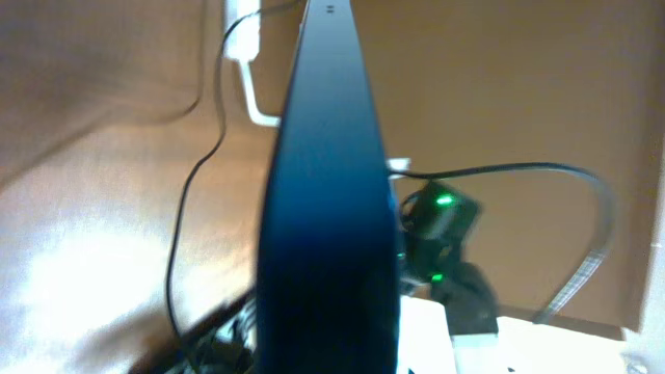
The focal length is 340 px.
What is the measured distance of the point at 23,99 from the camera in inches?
10.59

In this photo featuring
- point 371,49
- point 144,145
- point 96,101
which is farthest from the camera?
point 371,49

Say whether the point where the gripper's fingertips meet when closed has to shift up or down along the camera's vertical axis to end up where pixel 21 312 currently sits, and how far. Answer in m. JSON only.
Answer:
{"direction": "down", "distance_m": 0.071}

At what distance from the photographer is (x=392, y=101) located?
2.892 ft

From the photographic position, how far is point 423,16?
856 millimetres

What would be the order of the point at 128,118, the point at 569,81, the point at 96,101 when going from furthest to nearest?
the point at 569,81 → the point at 128,118 → the point at 96,101

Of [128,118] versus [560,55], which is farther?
[560,55]

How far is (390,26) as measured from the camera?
2.888 feet

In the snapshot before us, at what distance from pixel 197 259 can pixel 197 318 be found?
91mm

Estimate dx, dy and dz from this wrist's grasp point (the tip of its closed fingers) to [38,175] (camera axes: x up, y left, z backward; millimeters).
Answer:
(45, 249, -188)

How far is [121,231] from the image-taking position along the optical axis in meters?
0.36

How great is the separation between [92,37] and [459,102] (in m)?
0.75

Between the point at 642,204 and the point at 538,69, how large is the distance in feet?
1.24

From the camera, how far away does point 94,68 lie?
32.1 cm

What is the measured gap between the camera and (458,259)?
38.0 centimetres

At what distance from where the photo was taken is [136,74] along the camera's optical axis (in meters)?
0.37

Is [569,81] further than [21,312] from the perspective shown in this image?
Yes

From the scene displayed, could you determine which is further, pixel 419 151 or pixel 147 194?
pixel 419 151

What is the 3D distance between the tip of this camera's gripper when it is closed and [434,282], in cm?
30.5

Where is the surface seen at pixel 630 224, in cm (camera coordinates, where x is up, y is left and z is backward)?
(-8.3, -66.7, -75.0)

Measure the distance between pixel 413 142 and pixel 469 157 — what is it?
0.14 meters

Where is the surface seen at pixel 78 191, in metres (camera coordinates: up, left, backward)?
(-0.004, 0.242, -0.317)

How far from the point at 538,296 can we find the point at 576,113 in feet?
1.45

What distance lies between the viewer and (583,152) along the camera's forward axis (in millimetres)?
766

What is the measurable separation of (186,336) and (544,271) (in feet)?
2.61

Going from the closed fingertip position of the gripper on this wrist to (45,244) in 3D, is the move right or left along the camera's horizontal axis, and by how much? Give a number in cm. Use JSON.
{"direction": "left", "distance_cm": 25.2}

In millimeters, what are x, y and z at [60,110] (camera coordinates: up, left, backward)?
(68, 242, -296)
